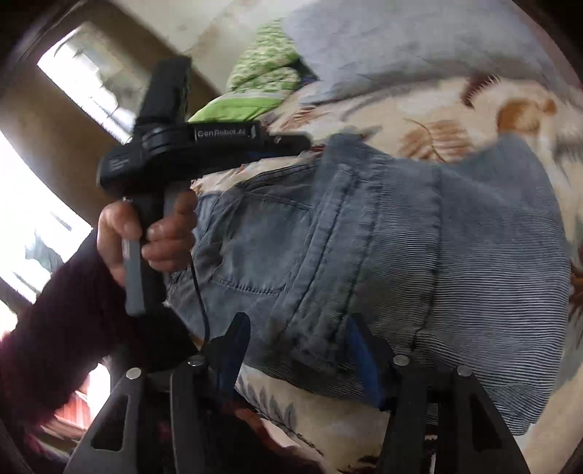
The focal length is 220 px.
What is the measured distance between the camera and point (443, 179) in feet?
0.443

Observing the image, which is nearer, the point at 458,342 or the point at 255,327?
the point at 458,342

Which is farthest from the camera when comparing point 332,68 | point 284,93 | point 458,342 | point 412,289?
point 284,93

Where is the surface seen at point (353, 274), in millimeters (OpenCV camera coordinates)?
(38, 11, 142)

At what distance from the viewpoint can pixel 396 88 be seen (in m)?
0.316

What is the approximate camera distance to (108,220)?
0.125 m

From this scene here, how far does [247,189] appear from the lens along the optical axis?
270mm

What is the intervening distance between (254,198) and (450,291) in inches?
8.50

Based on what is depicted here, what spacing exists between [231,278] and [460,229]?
201 millimetres

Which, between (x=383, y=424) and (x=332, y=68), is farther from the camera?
(x=332, y=68)

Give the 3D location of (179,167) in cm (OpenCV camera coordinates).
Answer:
(-8.3, -6.4, 13.4)

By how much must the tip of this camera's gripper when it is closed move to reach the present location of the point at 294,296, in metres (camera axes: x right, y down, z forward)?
(-0.002, -0.008, 0.034)

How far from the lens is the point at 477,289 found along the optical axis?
0.302ft

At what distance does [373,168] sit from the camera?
17.4 centimetres

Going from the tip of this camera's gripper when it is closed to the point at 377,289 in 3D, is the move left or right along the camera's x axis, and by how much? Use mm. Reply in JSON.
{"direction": "right", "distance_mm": 48}

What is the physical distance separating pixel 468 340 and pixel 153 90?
10.49 inches

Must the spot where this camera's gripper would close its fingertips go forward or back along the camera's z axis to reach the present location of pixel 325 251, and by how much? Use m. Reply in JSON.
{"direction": "forward", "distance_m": 0.039}

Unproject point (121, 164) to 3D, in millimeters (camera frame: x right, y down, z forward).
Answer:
(-113, -61, 103)

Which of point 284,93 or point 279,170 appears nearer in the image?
point 279,170

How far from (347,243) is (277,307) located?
7.1 centimetres

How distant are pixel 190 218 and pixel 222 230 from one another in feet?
0.279

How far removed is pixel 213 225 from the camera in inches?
10.19

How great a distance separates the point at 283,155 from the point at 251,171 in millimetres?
238

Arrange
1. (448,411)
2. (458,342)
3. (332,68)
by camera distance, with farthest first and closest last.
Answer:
(332,68), (458,342), (448,411)

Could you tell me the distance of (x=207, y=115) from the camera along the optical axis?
0.597m

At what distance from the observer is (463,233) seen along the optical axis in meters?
0.109

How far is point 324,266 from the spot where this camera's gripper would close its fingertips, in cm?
4.8
